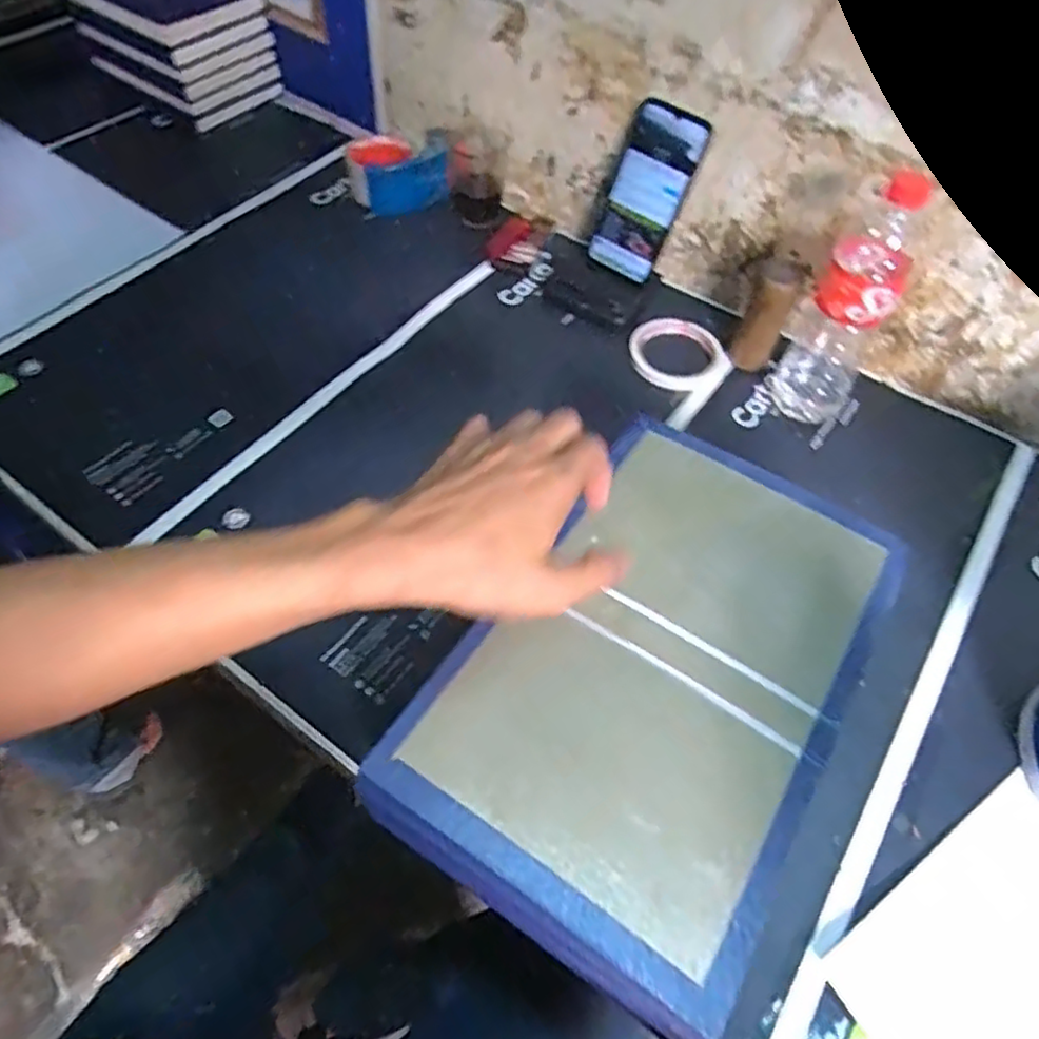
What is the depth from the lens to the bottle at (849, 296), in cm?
63.2
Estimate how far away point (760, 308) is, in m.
0.673
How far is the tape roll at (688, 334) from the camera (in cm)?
73.6
